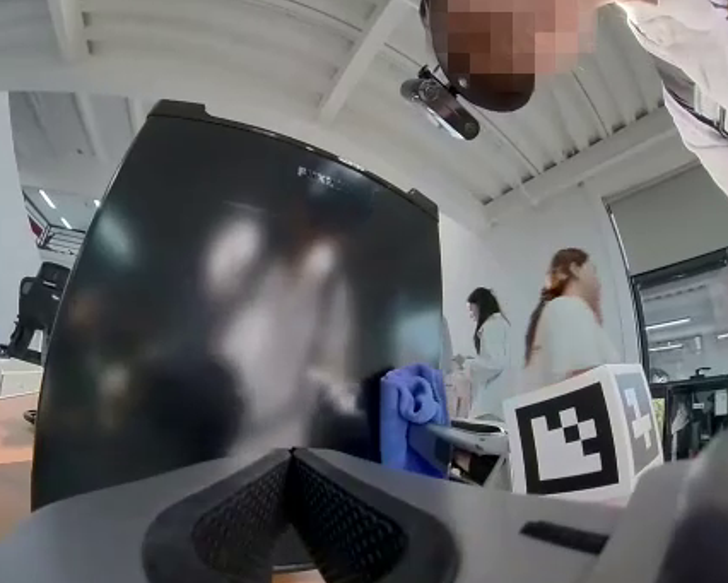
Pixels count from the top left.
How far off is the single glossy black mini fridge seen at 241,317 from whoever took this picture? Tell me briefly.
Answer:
It's 0.202 meters away.
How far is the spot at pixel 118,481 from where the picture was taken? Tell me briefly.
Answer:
0.108 meters, roughly.
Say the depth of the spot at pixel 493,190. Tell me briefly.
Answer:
Its depth is about 2.621 meters.
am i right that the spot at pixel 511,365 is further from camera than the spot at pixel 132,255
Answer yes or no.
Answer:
Yes.
